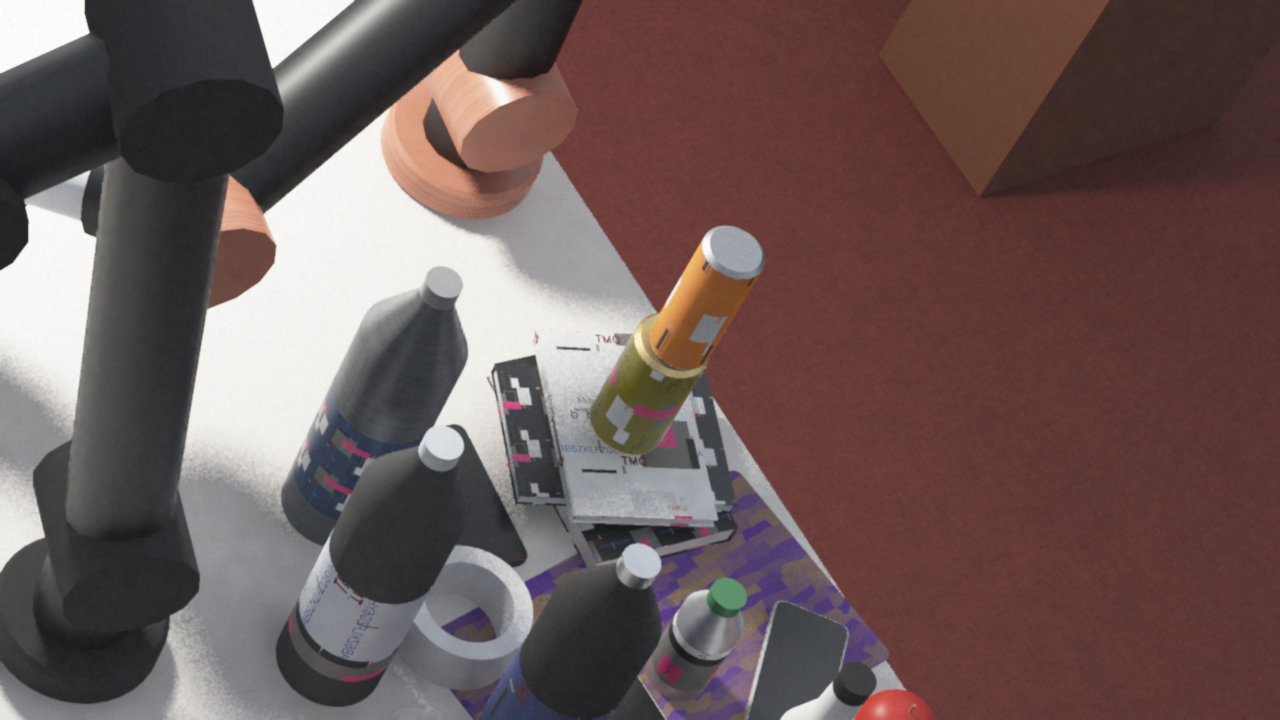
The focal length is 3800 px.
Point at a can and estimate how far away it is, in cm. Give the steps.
Location: (707, 297)
Opposite edges: (679, 281), (734, 314)
Size in the image = √((734 - 679)² + (314 - 281)²) = 64 px
Real size ≈ 5.2 cm
Depth = focal length × real size / size in the image = 3800 × 5.2 / 64 = 308.8 cm
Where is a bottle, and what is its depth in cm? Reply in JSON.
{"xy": [378, 398], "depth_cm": 294.6}
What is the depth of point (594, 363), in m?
3.25
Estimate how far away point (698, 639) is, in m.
3.06
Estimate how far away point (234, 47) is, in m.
2.36
